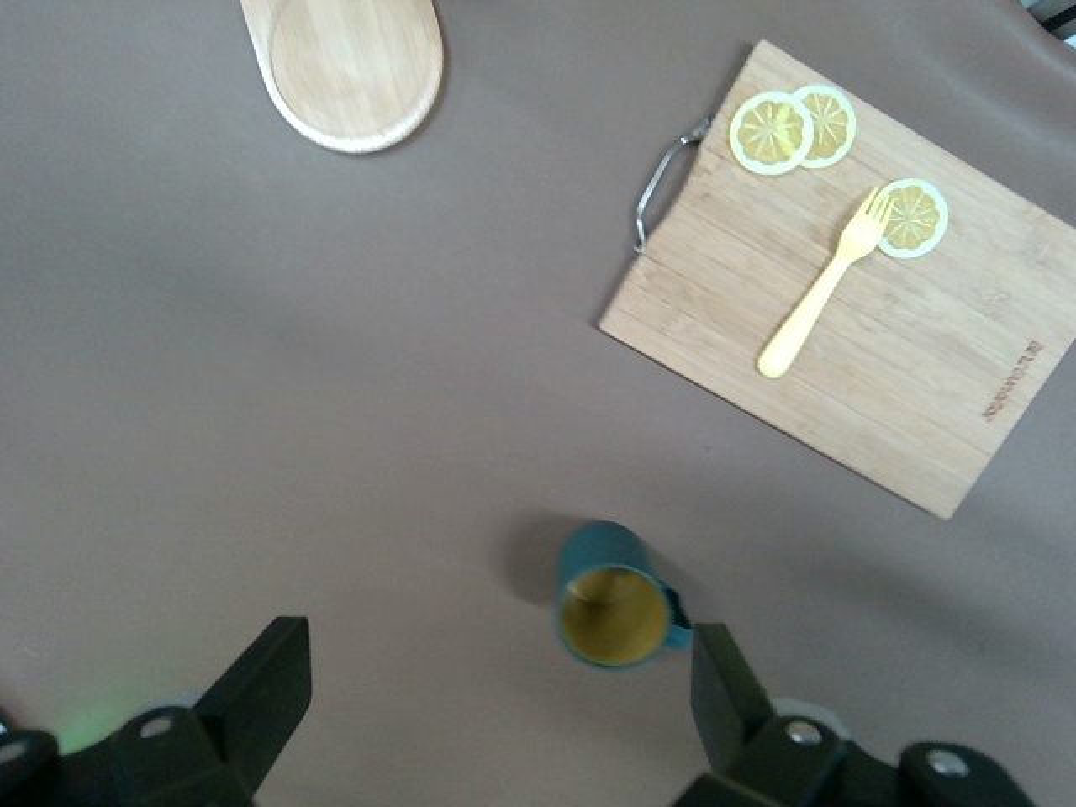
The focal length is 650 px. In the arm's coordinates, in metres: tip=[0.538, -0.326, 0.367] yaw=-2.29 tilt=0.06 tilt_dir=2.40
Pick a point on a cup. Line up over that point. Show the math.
Cup: at (617, 614)
Going straight down, the gripper lands at: (531, 419)
Gap right in the picture ≈ 0.068 m
Gap up in the picture ≈ -0.155 m
Picture right, in the arm's axes = (cos(yaw), sin(yaw)) = (cos(-2.29), sin(-2.29)) = (-0.659, -0.752)
Picture up, in the arm's axes = (-sin(yaw), cos(yaw)) = (0.752, -0.659)
Move = gap right × picture right + gap up × picture up = 0.068 × (-0.659, -0.752) + (-0.155) × (0.752, -0.659) = (-0.161, 0.051) m
New position = tip + move = (0.538, -0.326) + (-0.161, 0.051) = (0.377, -0.275) m
Length of the move = √((-0.161)² + 0.051²) = 0.169 m
Lined up already (within 0.02 m)? 0.169 ≥ 0.02, so no
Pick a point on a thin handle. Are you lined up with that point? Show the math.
Thin handle: at (791, 337)
Going straight down, the gripper lands at: (531, 419)
Gap right in the picture ≈ 0.201 m
Gap up in the picture ≈ 0.065 m
Picture right, in the arm's axes = (cos(yaw), sin(yaw)) = (cos(-2.29), sin(-2.29)) = (-0.659, -0.752)
Picture up, in the arm's axes = (-sin(yaw), cos(yaw)) = (0.752, -0.659)
Move = gap right × picture right + gap up × picture up = 0.201 × (-0.659, -0.752) + 0.065 × (0.752, -0.659) = (-0.084, -0.194) m
New position = tip + move = (0.538, -0.326) + (-0.084, -0.194) = (0.454, -0.520) m
Length of the move = √((-0.084)² + (-0.194)²) = 0.211 m
Lined up (within 0.02 m)? 0.211 ≥ 0.02, so no
